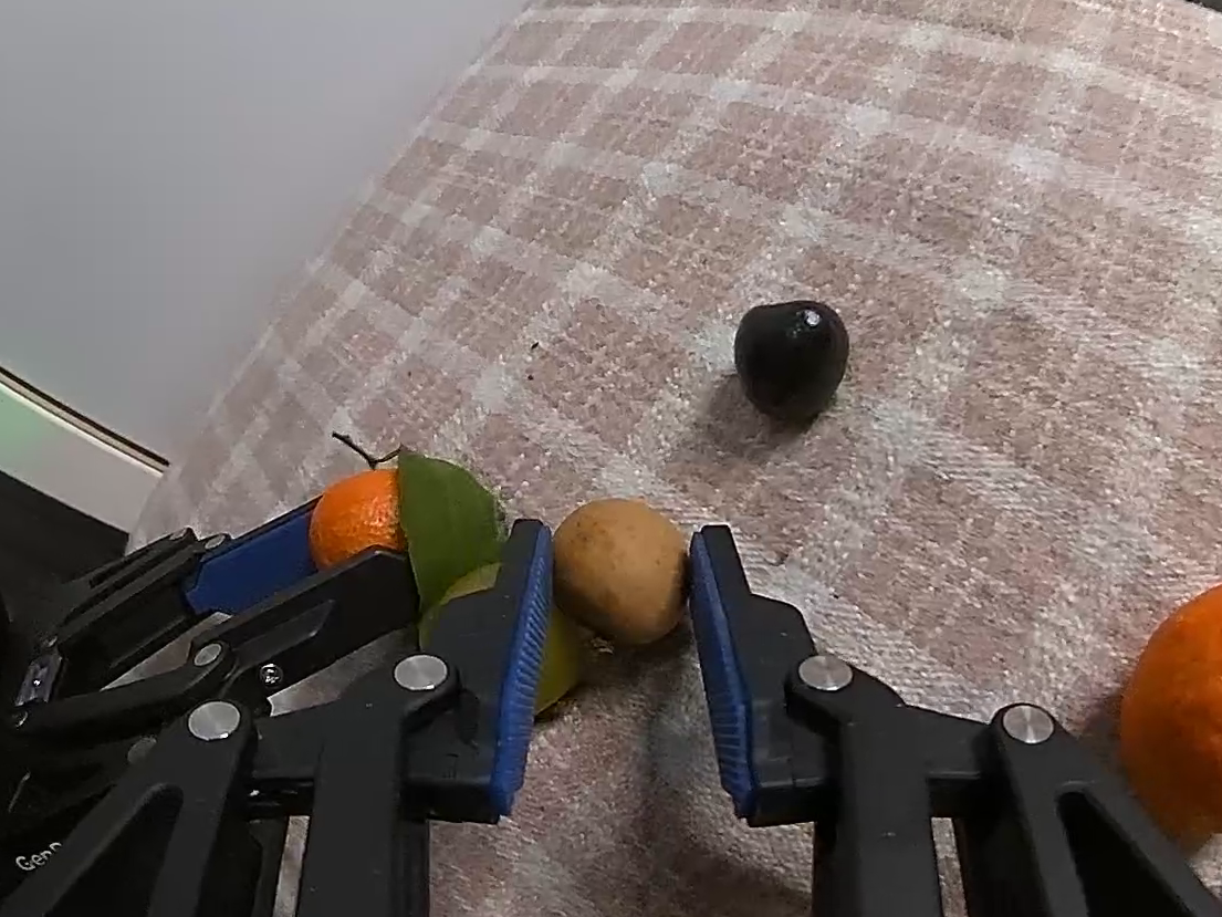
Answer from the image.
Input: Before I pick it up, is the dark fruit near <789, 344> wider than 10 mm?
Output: Yes.
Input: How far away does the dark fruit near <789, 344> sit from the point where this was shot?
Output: It's roughly 0.129 m from the lens.
